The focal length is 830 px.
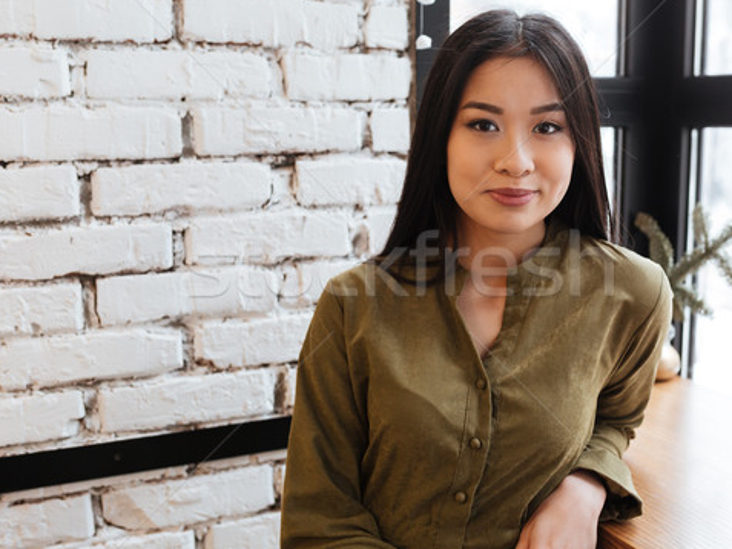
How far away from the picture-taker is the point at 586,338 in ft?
3.26

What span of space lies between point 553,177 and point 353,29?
18.9 inches

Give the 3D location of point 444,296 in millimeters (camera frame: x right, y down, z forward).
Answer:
(96, 27, 1019)

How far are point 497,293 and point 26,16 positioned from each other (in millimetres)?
721

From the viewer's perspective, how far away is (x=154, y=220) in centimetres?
122

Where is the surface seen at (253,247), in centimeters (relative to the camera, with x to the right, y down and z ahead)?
(-17, -4, 128)

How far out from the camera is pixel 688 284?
1.52 metres

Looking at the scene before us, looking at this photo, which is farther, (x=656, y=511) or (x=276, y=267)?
(x=276, y=267)

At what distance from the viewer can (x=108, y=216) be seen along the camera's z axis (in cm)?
120

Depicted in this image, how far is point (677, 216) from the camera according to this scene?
1.63m

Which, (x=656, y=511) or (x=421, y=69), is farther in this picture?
(x=421, y=69)

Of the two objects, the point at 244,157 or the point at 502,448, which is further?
the point at 244,157

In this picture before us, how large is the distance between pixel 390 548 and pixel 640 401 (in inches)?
15.1

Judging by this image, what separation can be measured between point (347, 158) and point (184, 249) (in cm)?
29

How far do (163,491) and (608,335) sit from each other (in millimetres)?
709

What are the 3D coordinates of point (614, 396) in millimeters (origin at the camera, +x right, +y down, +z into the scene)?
(324, 159, 1072)

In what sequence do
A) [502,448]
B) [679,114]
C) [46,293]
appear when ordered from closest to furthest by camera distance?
[502,448] → [46,293] → [679,114]

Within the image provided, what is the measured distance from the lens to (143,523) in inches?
50.2

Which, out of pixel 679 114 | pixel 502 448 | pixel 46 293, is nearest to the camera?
pixel 502 448

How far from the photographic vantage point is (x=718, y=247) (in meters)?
1.43

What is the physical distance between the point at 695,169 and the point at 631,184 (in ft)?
0.42

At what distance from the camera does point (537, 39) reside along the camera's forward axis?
3.15 ft

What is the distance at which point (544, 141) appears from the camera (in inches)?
38.0
